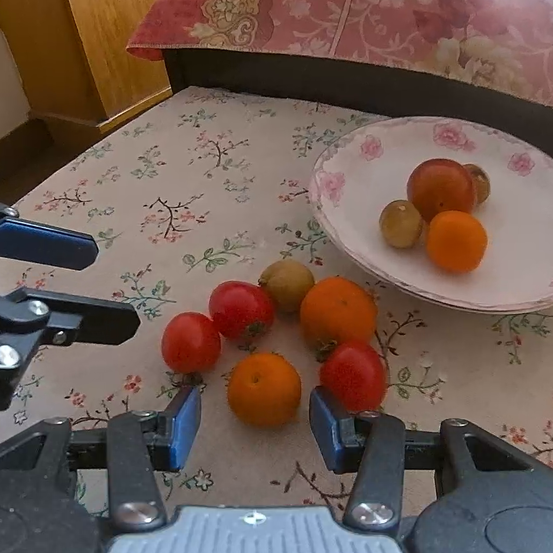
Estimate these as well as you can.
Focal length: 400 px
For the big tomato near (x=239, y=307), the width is 0.032 m.
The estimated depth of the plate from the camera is 0.203 m.
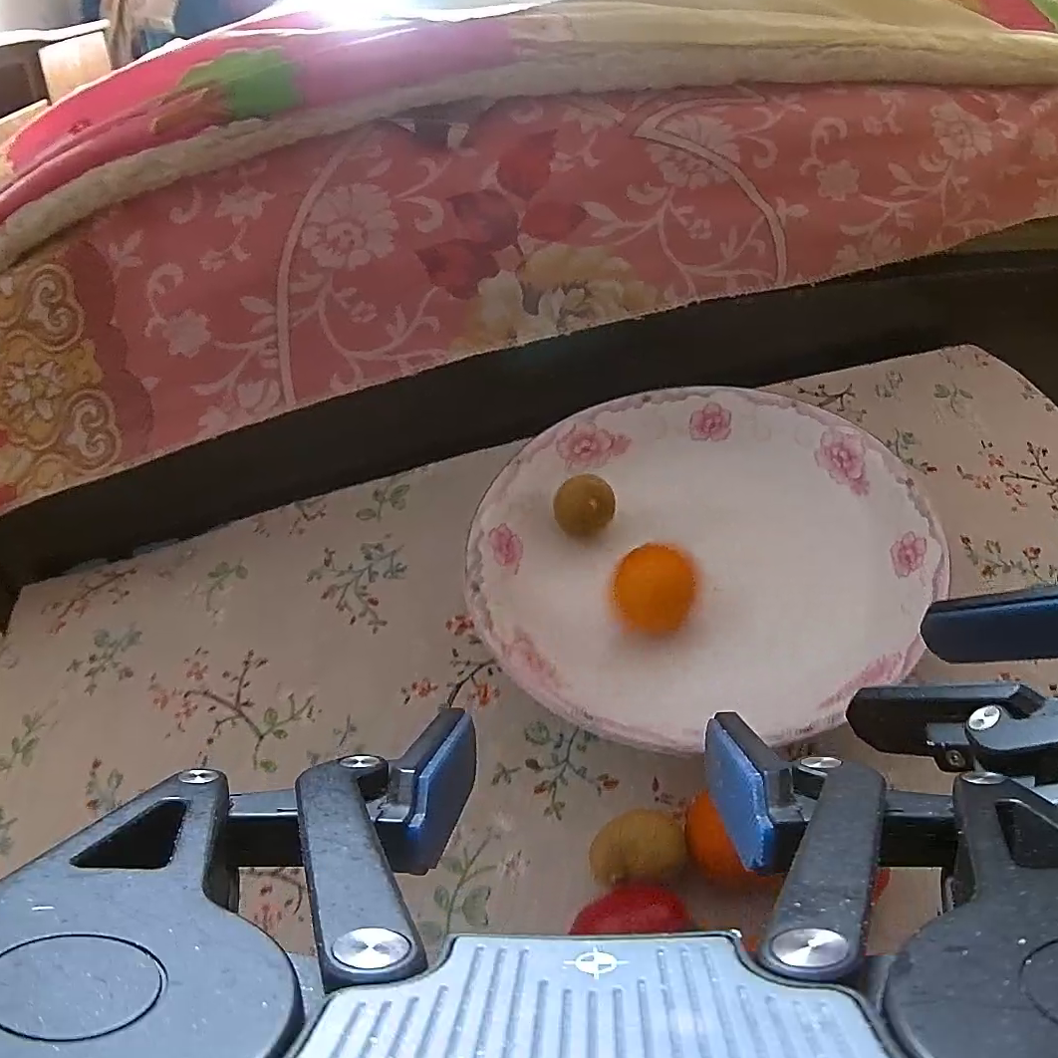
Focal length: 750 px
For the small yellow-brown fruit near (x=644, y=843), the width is 0.028 m.
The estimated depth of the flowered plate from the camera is 0.298 m.
